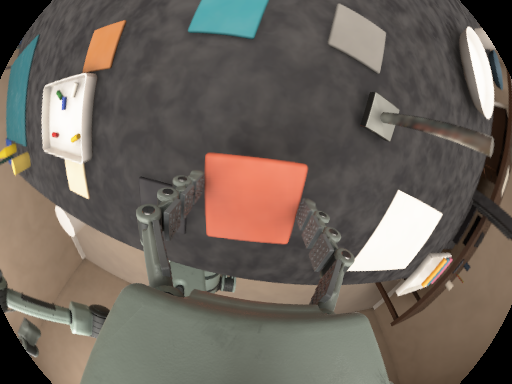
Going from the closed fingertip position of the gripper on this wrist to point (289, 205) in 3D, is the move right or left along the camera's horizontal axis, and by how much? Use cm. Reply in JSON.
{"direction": "right", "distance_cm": 3.4}

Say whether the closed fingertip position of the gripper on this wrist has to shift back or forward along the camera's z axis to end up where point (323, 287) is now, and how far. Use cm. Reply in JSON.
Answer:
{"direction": "back", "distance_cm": 7.6}

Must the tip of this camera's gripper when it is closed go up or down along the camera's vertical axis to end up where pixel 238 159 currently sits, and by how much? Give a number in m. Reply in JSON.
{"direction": "up", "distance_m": 0.034}

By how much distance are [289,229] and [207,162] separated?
0.102m

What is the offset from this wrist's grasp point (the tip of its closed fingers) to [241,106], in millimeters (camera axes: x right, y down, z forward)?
(-15, -113, 40)

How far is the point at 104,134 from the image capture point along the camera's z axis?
7.55 inches

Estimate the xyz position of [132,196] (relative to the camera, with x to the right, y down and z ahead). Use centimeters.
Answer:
(-21.9, 0.8, 24.3)

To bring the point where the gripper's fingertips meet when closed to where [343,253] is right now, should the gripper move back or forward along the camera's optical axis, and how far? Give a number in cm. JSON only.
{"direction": "back", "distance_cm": 5.8}

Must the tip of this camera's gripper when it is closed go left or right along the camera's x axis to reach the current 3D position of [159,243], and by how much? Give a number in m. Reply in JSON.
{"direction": "left", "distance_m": 0.040}

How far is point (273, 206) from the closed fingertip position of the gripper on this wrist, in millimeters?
21

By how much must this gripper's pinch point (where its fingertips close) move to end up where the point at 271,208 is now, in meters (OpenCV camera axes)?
(0.018, 0.008, 0.006)

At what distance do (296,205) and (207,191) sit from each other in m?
0.083

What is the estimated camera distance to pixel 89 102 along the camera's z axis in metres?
0.151

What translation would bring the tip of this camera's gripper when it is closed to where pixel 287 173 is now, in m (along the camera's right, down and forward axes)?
(0.030, -0.023, -0.009)

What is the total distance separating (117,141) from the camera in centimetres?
20.0

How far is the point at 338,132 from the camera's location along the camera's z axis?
0.665 ft

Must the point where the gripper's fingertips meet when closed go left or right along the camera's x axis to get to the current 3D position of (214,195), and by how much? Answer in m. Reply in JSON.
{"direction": "left", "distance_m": 0.035}

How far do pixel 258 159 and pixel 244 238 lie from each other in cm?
8.4

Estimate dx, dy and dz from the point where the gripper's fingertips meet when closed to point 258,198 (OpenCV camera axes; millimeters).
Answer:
(5, -2, 2)

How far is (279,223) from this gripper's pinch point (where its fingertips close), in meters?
0.038
